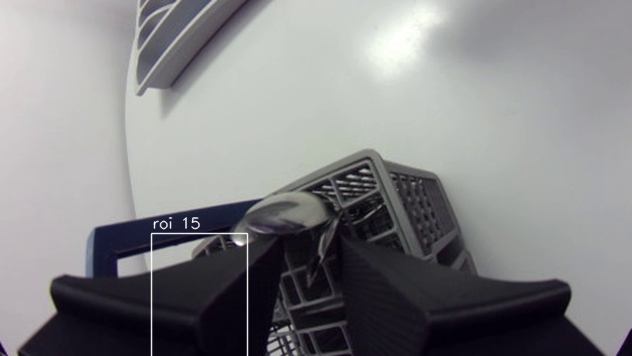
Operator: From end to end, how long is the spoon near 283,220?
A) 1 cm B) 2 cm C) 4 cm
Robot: C
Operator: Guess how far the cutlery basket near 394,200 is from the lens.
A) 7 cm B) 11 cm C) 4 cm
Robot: B
